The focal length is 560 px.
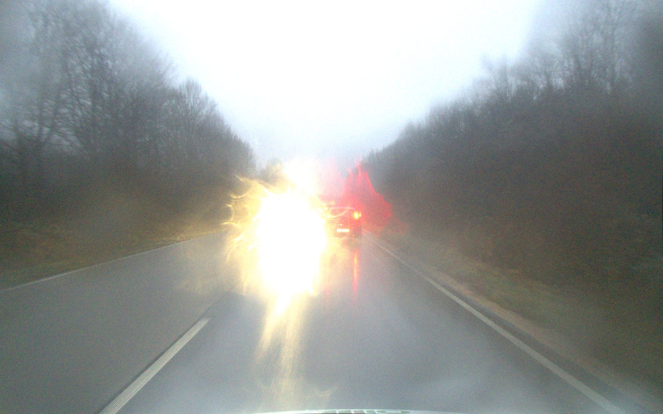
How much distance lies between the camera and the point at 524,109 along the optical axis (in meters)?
27.9

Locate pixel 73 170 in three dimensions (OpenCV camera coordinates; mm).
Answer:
(-11633, -1374, 24656)

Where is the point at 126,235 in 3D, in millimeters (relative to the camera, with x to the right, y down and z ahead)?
(-9143, 1323, 24183)

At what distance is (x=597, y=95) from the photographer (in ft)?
71.7

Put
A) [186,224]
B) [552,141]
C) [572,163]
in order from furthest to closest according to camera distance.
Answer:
[186,224] → [552,141] → [572,163]

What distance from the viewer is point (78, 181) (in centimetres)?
2348

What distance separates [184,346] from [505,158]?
22761mm

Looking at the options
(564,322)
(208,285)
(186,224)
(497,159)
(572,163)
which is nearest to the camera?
(564,322)

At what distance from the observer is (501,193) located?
2293cm

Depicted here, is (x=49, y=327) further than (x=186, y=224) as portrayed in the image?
No

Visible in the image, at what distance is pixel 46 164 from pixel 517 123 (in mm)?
21268

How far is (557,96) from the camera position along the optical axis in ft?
75.9

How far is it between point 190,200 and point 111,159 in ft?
49.9

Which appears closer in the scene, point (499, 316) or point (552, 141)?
point (499, 316)

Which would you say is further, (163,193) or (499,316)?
(163,193)

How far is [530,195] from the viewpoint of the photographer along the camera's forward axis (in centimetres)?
2194

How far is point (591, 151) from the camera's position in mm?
20332

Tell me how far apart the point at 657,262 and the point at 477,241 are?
48.3ft

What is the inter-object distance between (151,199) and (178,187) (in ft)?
20.7

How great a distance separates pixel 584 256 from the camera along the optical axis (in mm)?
15981

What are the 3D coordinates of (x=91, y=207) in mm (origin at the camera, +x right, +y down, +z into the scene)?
(-10729, 145, 24388)

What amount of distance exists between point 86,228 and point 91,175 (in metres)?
2.73

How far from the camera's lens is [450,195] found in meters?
35.7
